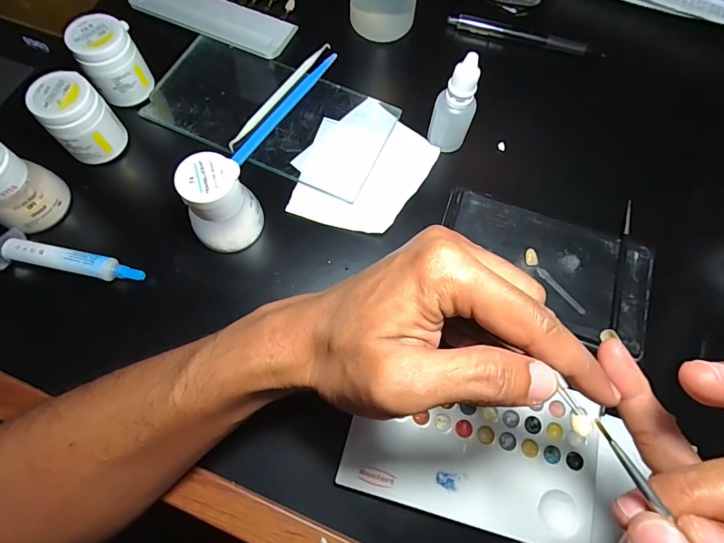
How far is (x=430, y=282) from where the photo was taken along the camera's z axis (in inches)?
6.24

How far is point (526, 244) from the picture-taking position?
0.962 ft

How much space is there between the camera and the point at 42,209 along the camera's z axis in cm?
28.9

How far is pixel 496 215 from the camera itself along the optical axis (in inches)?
12.06

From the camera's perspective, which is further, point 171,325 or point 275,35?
point 275,35

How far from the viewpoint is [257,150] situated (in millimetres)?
326

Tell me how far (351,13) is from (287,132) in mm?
137

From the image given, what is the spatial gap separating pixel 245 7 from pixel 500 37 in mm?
242

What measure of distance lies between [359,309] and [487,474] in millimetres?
154

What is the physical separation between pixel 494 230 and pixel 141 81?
304 mm

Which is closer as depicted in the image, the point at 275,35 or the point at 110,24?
the point at 110,24

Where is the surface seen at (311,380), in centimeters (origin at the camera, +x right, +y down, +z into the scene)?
(-2.2, 4.8, 18.0)

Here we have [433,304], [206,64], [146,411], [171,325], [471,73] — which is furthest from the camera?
[206,64]

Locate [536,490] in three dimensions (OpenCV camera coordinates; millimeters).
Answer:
(105, 131, 244)

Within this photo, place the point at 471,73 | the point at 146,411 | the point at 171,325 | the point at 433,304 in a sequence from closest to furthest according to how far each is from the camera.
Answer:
1. the point at 433,304
2. the point at 146,411
3. the point at 471,73
4. the point at 171,325

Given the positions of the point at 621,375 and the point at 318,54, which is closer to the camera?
the point at 621,375

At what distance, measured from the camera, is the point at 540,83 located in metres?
0.391

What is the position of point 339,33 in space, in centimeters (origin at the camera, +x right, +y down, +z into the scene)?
(-2.1, -22.4, 38.4)

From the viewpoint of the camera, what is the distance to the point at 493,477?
24.7cm

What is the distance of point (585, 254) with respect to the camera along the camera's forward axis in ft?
0.970

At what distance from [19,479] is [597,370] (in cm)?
25.2

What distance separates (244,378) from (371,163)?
21.0cm

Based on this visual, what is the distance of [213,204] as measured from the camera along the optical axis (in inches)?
9.92
